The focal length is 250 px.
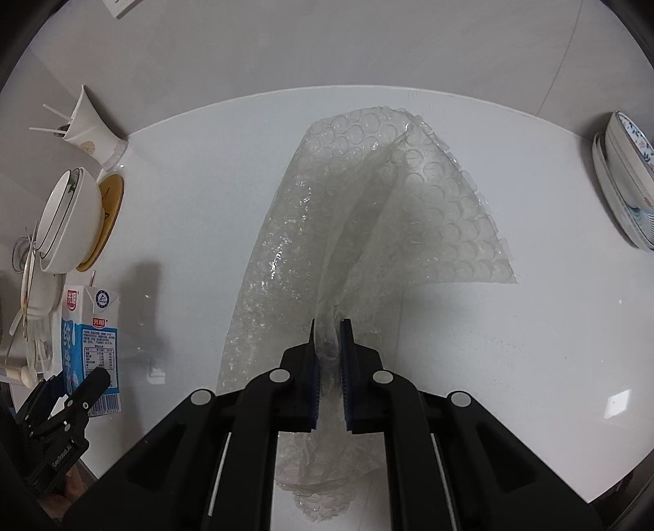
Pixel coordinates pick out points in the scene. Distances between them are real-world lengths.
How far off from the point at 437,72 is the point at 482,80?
0.058 m

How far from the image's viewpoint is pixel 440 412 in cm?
6.4

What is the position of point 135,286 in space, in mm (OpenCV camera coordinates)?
(-241, 25, 237)

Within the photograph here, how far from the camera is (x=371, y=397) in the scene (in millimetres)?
70

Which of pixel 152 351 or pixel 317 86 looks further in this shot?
pixel 317 86

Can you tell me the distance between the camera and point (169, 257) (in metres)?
0.237

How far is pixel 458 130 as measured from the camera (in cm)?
22.8

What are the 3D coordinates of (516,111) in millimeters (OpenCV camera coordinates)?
(251, -211, 225)

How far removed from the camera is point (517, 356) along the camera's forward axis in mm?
160

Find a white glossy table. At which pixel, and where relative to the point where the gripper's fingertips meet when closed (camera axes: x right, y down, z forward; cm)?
(510, 367), offset (14.7, 4.8, 3.0)

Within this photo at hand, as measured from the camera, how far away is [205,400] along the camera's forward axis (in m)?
0.062

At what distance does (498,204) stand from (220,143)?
12.90 inches

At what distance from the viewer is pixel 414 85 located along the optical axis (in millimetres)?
248

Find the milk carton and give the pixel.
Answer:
(92, 326)

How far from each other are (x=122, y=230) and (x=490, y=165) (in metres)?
0.477

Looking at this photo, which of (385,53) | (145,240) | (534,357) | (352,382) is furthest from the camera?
(145,240)

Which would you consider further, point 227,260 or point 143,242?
point 143,242

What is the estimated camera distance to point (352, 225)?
134 mm

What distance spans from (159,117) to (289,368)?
49.5 centimetres
